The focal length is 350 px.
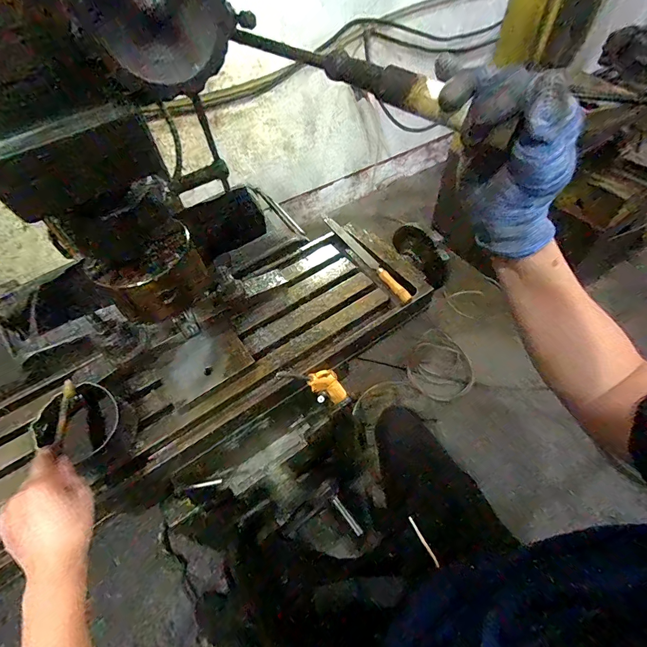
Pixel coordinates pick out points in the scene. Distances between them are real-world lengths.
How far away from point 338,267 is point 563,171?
18.25 inches

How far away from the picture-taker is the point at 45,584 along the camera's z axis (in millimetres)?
304

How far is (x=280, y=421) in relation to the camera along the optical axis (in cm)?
63.8

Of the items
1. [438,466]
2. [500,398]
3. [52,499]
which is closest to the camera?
[52,499]

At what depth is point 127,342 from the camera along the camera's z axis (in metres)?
0.497

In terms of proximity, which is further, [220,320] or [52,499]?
[220,320]

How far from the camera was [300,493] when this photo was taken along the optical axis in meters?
0.627

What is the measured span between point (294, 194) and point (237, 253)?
140.2 centimetres

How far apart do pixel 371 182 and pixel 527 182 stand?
2.074 meters

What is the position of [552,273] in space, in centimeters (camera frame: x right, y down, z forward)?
(18.6, -4.1, 28.5)

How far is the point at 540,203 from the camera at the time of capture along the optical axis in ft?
0.775

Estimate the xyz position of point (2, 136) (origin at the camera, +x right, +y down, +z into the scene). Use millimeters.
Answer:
(-232, -135, 253)

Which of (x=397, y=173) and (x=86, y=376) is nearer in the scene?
(x=86, y=376)

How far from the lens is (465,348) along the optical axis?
1485 millimetres

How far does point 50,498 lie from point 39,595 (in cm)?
7.7

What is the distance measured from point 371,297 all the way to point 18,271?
1.577m

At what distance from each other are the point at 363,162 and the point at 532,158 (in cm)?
198.5

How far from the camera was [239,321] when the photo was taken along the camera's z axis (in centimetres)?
58.0

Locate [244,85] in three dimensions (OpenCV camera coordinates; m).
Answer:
(-0.321, -0.966, 1.418)

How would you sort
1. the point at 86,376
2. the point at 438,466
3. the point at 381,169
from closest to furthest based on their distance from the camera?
the point at 86,376
the point at 438,466
the point at 381,169

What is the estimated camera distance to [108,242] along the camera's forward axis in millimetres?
395

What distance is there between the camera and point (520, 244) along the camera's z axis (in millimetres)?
270

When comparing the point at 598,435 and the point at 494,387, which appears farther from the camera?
the point at 494,387
